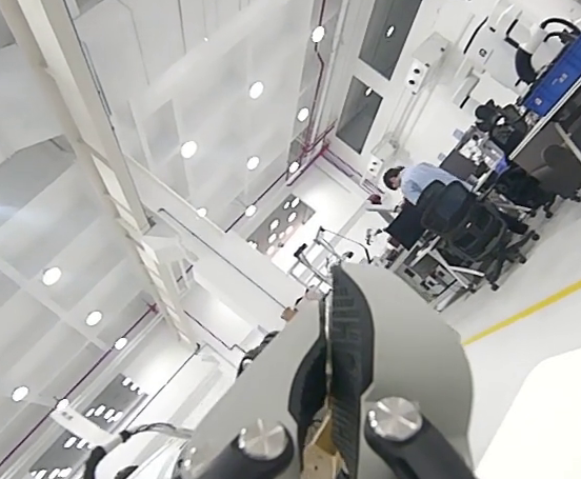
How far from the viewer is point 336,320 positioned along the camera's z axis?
12.9 cm

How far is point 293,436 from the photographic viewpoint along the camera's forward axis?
0.321ft

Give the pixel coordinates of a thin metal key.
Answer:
(325, 360)

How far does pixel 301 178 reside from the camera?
8.037m

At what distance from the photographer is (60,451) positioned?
266.90 inches

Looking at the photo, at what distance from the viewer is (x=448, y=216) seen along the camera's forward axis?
4.474 metres
